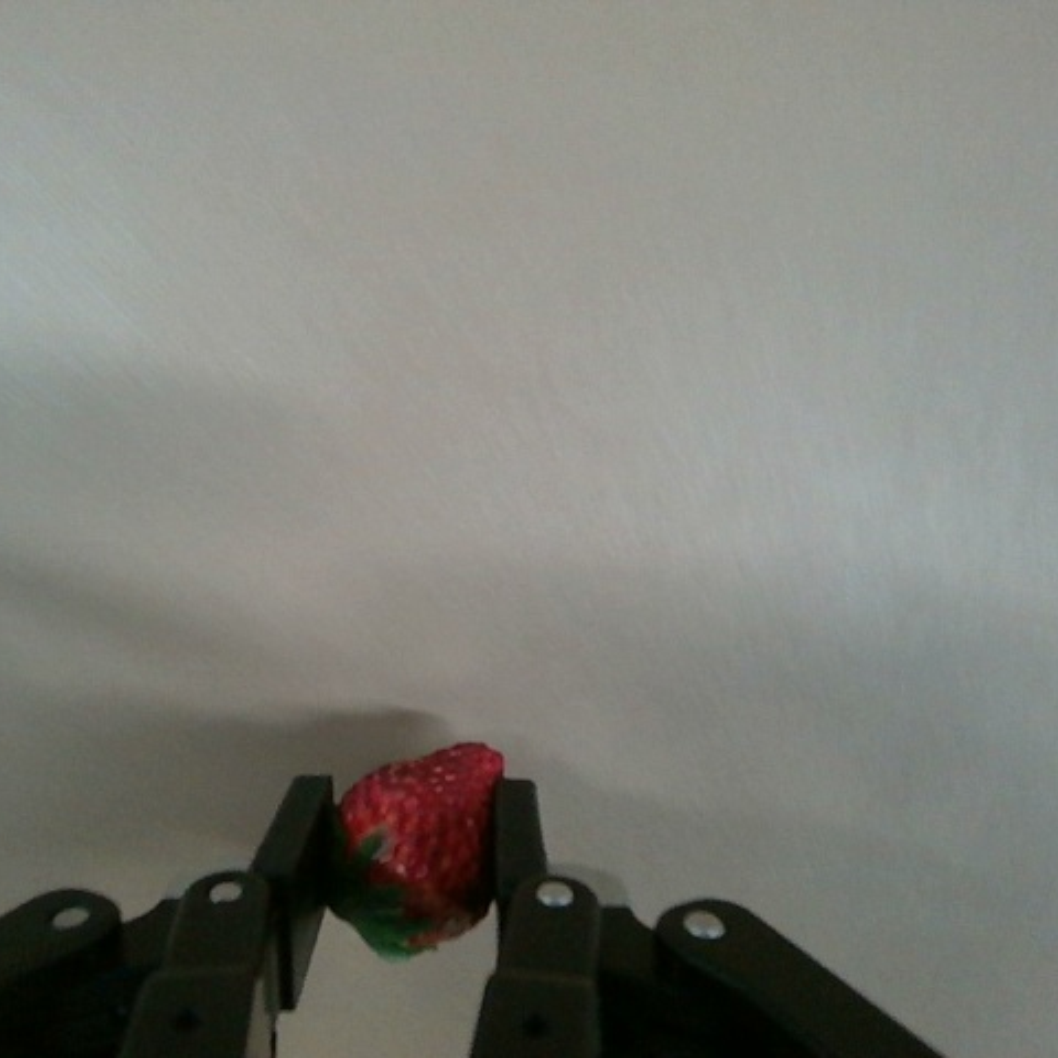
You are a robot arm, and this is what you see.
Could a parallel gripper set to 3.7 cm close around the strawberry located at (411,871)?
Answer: Yep
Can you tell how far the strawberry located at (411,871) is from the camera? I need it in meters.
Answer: 0.132 m
